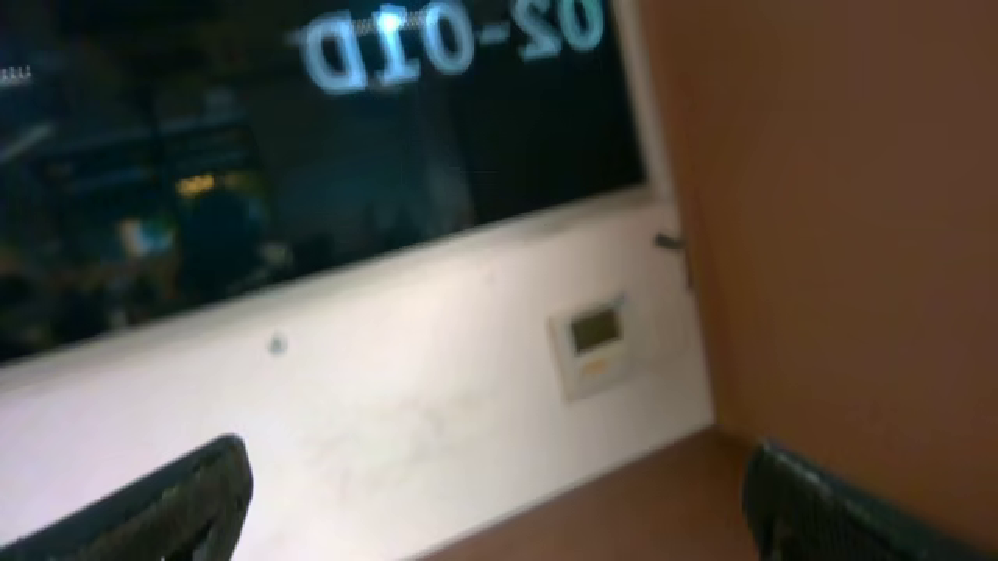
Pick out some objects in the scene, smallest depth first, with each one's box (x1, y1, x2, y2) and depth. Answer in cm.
1. brown wooden door: [644, 0, 998, 550]; 48.9 cm
2. dark glass window: [0, 0, 644, 360]; 53.9 cm
3. white thermostat: [550, 295, 636, 400]; 72.4 cm

